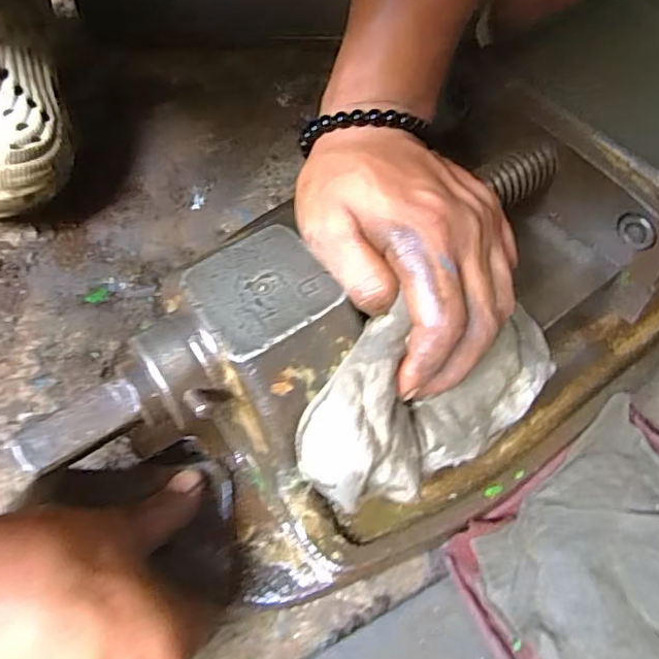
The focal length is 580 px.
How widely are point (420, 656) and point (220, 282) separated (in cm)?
19.6

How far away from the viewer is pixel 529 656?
27.8 centimetres

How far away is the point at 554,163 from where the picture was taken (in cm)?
32.2

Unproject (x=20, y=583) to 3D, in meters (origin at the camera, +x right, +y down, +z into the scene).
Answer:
(-0.099, 0.081, 0.208)

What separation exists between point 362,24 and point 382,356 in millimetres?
153

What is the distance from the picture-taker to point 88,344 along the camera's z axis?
0.385m

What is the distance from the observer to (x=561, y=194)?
325 millimetres

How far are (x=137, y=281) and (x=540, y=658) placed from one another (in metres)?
0.326

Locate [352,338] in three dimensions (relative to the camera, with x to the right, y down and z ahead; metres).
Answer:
(0.011, 0.003, 0.246)

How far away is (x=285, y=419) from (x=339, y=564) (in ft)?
0.291

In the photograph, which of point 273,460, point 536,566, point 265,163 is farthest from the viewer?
point 265,163

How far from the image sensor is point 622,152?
0.300m

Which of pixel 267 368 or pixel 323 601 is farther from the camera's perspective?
pixel 323 601

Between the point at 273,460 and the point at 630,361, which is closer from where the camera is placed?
the point at 273,460

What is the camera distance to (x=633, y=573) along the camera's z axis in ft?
0.952

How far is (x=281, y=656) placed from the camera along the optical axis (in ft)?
0.955

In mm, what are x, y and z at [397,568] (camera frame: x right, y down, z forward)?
(37, 122, 313)

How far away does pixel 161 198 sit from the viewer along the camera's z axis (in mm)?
459

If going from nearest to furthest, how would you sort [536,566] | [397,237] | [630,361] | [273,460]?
[397,237]
[273,460]
[536,566]
[630,361]

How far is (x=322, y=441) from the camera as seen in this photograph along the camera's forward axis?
0.767 feet

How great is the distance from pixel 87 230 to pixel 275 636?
30.2cm

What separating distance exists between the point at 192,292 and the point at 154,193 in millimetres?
248

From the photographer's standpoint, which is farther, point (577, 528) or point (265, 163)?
point (265, 163)
